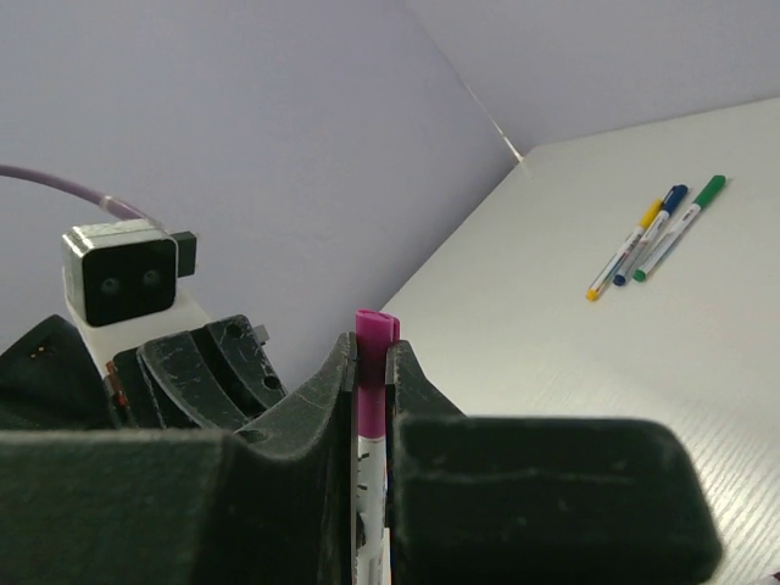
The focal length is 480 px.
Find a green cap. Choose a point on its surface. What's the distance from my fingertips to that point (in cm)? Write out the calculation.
Where the fingertips would meet: pixel (389, 343), depth ≈ 14.9 cm
Green cap: pixel (716, 183), depth ≈ 46.9 cm
Ahead = object depth - fingertip depth = 46.9 - 14.9 = 32.0 cm
Right of the fingertips ≈ 31.6 cm
Down from the fingertips ≈ -12.1 cm
Total distance = sqrt(ahead^2 + right^2 + down^2) = sqrt(32.0^2 + 31.6^2 + (-12.1)^2) = 46.6 cm
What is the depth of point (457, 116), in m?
0.882
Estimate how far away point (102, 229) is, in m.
0.213
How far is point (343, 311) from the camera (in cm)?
83.5
